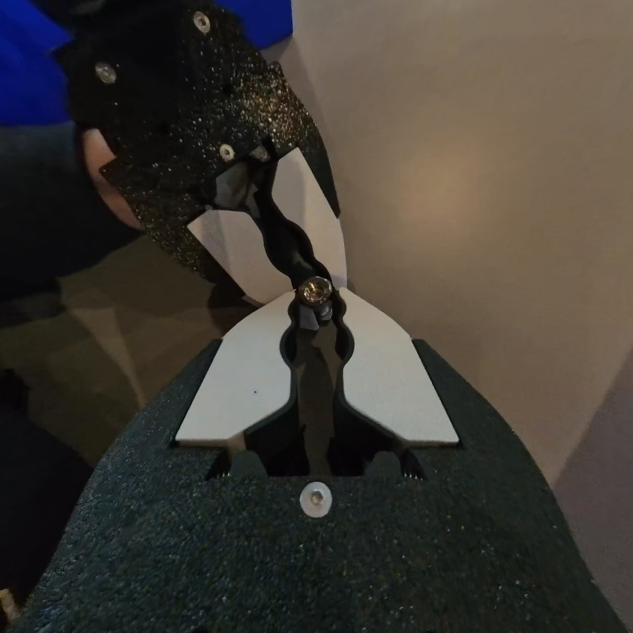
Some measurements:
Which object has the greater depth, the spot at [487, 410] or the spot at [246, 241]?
spot at [246, 241]
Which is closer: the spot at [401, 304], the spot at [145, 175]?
spot at [145, 175]
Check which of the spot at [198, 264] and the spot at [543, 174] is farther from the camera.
spot at [543, 174]
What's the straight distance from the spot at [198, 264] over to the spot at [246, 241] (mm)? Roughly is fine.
25
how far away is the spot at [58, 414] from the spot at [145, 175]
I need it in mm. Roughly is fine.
186
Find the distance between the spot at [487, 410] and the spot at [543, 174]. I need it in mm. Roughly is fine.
207
